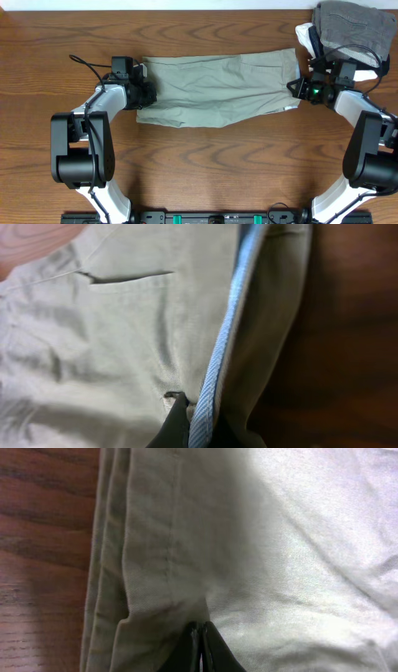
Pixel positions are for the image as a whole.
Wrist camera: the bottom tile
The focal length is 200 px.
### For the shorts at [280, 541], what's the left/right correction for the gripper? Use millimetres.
Should be 46 mm right.

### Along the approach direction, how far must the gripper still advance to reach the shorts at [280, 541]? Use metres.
Approx. 0.038 m.

